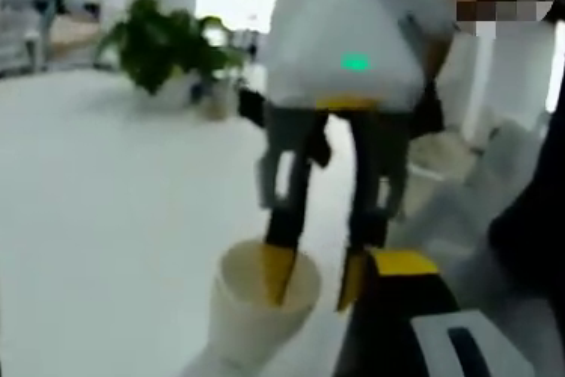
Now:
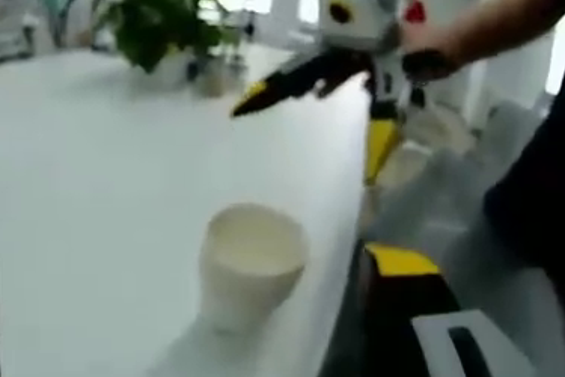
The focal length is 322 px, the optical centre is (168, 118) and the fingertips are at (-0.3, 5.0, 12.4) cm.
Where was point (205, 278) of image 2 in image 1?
[216, 309]
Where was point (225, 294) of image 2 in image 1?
[237, 329]
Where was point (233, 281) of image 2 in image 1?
[246, 318]
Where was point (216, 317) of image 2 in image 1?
[226, 348]
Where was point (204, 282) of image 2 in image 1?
[214, 313]
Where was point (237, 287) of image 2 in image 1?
[249, 323]
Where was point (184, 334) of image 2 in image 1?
[193, 361]
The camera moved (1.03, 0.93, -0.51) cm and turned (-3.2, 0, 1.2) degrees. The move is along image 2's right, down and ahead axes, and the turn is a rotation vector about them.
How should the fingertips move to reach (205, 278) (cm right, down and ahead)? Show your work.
Match in image 1: (216, 309)
Lens distortion: too large to triangulate
Estimated depth ≈ 19.5 cm
Right of the camera ≈ 2.5 cm
Down from the camera ≈ 10.7 cm
Offset = (right, down, depth) - fingertips = (2.5, 10.7, 19.5) - (-0.3, 5.0, 12.4) = (2.8, 5.7, 7.1) cm
Between the fingers? no
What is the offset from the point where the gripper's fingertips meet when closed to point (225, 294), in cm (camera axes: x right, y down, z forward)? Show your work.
Match in image 1: (237, 329)
Lens distortion: too large to triangulate
Estimated depth ≈ 18.3 cm
Right of the camera ≈ 3.6 cm
Down from the camera ≈ 11.4 cm
Offset = (right, down, depth) - fingertips = (3.6, 11.4, 18.3) - (-0.3, 5.0, 12.4) = (3.9, 6.4, 5.9) cm
Between the fingers? no
